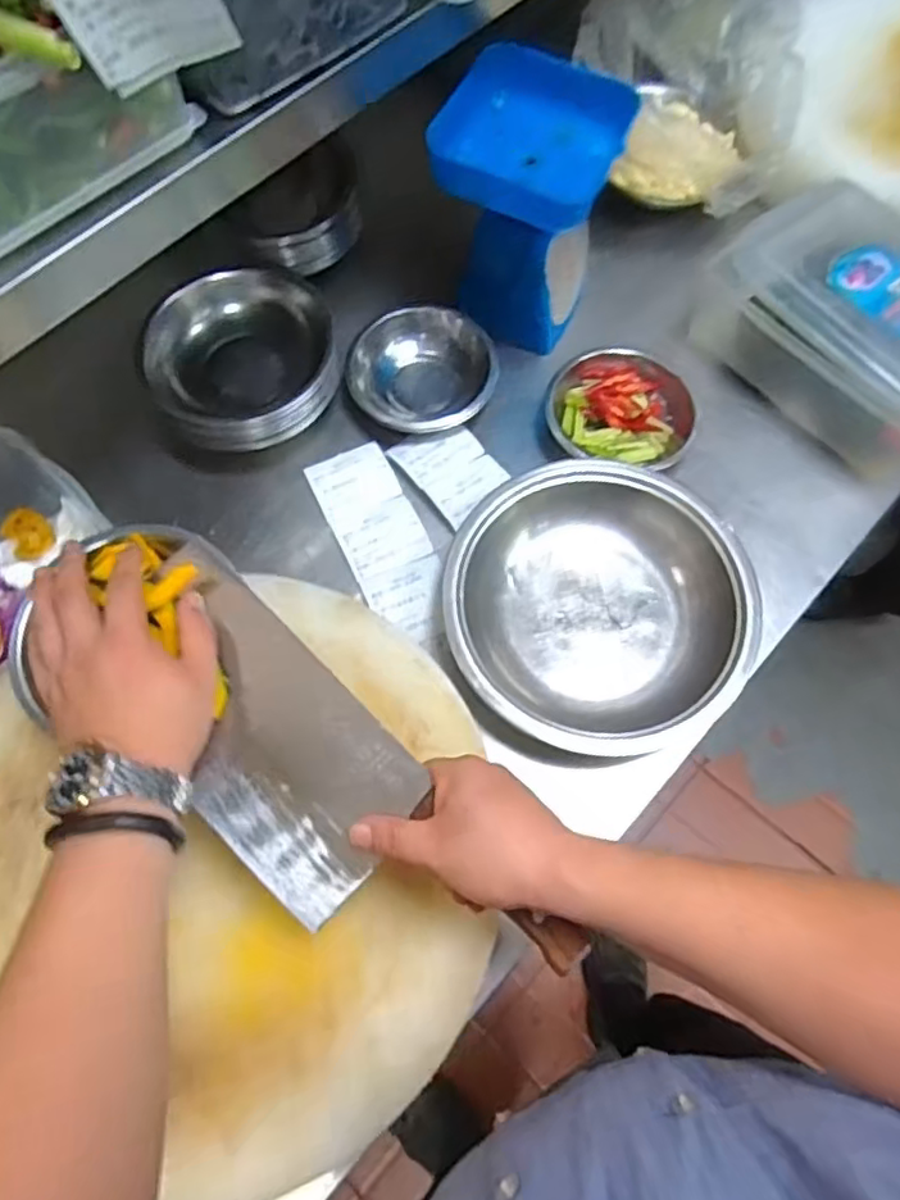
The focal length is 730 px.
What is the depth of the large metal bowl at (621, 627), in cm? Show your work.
Endpoints: (442, 609), (762, 609)
Real size ≈ 28.5 cm
Size in the image = 762 - 442 = 320 px
Depth = focal length * real size / size in the image = 730 * 28.5 / 320 = 65.0 cm
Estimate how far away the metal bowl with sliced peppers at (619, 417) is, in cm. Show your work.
Endpoints: (543, 409), (695, 409)
Real size ≈ 15.3 cm
Size in the image = 695 - 543 = 152 px
Depth = focal length * real size / size in the image = 730 * 15.3 / 152 = 73.5 cm
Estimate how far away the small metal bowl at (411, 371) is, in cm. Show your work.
Endpoints: (345, 371), (497, 371)
Real size ≈ 15.5 cm
Size in the image = 497 - 345 = 152 px
Depth = focal length * real size / size in the image = 730 * 15.5 / 152 = 74.4 cm
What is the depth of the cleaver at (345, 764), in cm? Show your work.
Endpoints: (172, 556), (570, 972)
Real size ≈ 35.0 cm
Size in the image = sqrt((570 - 172)^2 + (972 - 556)^2) = 576 px
Depth = focal length * real size / size in the image = 730 * 35.0 / 576 = 44.4 cm
